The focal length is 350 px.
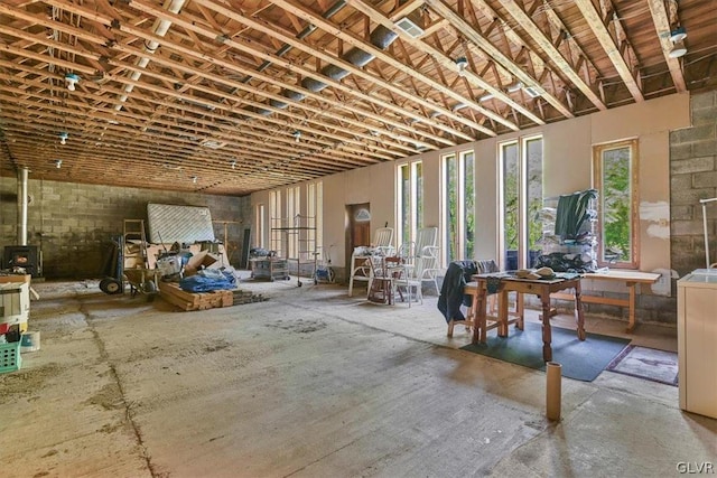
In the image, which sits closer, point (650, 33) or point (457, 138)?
point (650, 33)

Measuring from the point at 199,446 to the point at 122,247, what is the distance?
794cm

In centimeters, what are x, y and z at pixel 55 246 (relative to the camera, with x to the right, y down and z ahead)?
(-994, 26, 1157)

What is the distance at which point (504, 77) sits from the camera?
4.97m

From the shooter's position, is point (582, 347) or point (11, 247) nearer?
point (582, 347)

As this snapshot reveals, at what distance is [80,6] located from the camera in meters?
2.93

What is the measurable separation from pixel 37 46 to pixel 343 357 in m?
4.86

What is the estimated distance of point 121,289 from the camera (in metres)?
8.14

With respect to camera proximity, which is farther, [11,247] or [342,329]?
[11,247]

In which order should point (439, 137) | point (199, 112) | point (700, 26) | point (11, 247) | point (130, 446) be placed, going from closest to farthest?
1. point (130, 446)
2. point (700, 26)
3. point (199, 112)
4. point (439, 137)
5. point (11, 247)

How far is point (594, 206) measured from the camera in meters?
5.23

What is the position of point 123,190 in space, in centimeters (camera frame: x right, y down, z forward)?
(-851, -175, 1278)

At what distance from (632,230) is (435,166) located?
3.86 metres

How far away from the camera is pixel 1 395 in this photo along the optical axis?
110 inches

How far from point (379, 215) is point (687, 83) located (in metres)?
6.05

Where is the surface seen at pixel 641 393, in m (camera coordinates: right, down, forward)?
(2.27, 1.24, 2.82)

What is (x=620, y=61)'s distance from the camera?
390 cm

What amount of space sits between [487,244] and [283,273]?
244 inches

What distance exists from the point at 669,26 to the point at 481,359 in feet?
12.1

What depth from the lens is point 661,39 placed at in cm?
352

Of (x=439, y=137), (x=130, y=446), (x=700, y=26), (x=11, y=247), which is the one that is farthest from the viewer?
(x=11, y=247)

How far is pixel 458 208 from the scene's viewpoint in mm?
7477

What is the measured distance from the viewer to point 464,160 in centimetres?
755
